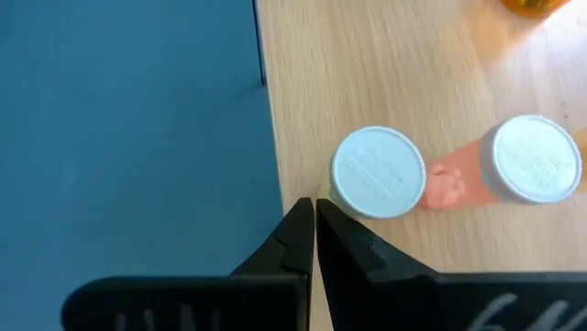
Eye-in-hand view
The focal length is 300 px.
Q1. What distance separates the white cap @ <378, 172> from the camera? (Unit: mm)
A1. 85

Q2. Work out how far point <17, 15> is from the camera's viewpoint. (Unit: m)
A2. 0.329

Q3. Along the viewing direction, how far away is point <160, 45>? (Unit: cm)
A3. 32.5

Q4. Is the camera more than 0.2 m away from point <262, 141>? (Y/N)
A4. Y

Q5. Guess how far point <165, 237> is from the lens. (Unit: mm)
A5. 280

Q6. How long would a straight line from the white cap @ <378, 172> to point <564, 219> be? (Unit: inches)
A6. 5.0

